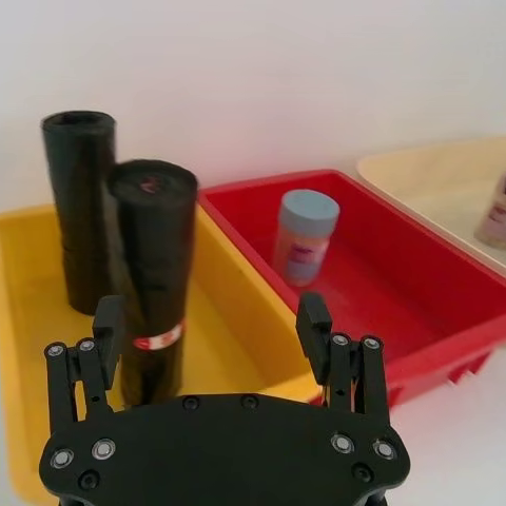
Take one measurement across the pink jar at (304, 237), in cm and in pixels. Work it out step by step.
Actual size: about 4.5 cm
Edges: (278, 229), (326, 245)
Size in the image = sqrt((326 - 278)^2 + (245 - 229)^2) = 51 px
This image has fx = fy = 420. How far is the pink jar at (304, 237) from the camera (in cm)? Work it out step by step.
Depth = focal length * actual size / size in the image = 420 * 4.5 / 51 = 37.1 cm
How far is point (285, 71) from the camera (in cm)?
42.2
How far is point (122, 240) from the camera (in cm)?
19.9
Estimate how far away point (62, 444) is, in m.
0.108
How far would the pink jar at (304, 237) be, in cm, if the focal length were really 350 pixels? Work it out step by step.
Depth = focal length * actual size / size in the image = 350 * 4.5 / 51 = 30.9 cm
